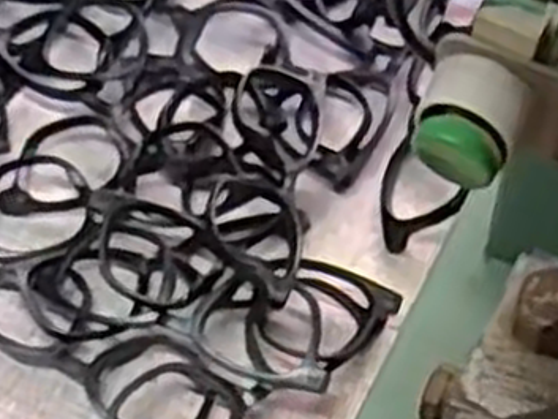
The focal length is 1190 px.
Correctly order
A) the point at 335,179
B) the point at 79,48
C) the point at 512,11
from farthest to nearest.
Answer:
1. the point at 79,48
2. the point at 335,179
3. the point at 512,11

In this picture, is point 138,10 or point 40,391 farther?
point 138,10

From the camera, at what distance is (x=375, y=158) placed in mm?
589

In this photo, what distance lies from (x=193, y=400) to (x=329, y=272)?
0.082 meters

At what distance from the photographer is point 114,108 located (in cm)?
59.6

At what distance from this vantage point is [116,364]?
1.730 ft

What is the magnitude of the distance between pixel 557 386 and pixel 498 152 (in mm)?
110

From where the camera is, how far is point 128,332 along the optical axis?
1.747 feet

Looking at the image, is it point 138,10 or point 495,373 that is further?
point 138,10

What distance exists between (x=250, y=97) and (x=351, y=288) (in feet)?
0.338

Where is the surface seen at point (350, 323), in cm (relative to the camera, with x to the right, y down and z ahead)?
(3.2, 5.1, 53.2)

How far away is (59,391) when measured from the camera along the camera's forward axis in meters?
0.529

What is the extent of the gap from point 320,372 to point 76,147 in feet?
0.602

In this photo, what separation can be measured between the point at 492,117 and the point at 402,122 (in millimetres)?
370

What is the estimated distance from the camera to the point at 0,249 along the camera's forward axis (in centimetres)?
56.6

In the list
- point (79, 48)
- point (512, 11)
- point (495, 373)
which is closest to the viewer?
point (512, 11)

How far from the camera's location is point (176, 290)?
528 mm

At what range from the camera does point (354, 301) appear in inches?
21.40

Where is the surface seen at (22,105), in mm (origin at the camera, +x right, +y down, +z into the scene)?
(-130, -53, 619)

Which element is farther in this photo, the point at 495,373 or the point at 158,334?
the point at 158,334

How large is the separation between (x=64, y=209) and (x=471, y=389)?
31.2cm

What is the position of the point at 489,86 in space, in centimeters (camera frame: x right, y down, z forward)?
(4.0, -2.4, 22.7)

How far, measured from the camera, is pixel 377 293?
20.72 inches
